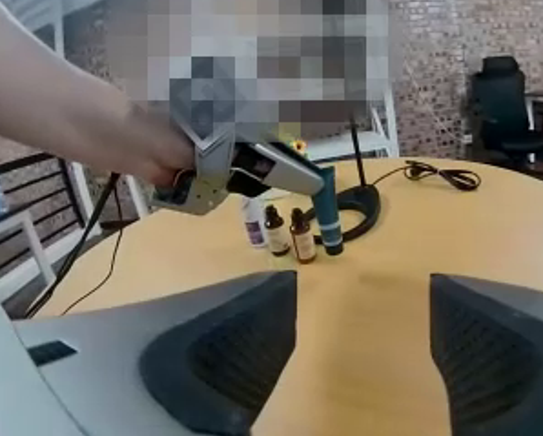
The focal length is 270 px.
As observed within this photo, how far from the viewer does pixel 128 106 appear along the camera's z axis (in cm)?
23.3

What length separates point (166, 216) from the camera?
31.28 inches

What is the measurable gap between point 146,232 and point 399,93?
2.265m

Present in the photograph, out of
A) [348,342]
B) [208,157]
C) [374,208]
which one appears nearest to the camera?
[208,157]

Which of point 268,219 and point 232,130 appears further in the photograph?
point 268,219

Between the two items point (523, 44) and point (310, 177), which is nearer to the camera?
point (310, 177)

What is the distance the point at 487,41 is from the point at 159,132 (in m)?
2.911

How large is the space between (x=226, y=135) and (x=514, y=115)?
8.299 feet

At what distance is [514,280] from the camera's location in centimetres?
23.9

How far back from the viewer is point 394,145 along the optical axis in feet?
5.558

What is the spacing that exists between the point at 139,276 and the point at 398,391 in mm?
451

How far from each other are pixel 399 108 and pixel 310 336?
94.19 inches

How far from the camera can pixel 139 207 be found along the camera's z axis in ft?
7.036

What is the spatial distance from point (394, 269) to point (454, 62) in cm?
252.7

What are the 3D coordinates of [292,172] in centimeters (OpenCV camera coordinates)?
(2.0, -4.6, 28.2)

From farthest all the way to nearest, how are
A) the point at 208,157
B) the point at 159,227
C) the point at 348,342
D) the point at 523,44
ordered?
1. the point at 523,44
2. the point at 159,227
3. the point at 348,342
4. the point at 208,157

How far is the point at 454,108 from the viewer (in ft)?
6.561

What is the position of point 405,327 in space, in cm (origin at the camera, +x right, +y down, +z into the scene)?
(12.7, 11.8, 26.1)

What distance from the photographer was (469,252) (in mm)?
312

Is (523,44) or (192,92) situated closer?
(192,92)

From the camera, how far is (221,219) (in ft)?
2.214

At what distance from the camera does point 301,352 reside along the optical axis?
283 millimetres

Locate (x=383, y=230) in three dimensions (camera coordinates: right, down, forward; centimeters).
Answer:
(18.3, 2.7, 44.1)
